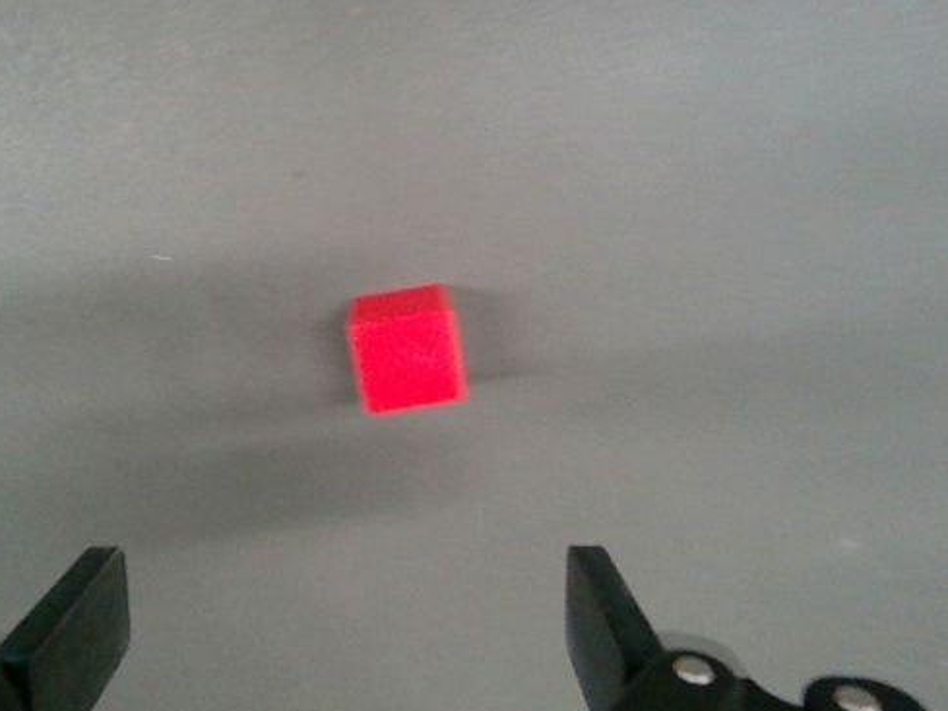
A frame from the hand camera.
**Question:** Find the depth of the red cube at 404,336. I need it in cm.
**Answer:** Looks like 26 centimetres.

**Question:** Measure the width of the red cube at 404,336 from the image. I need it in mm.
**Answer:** Looks like 37 millimetres.

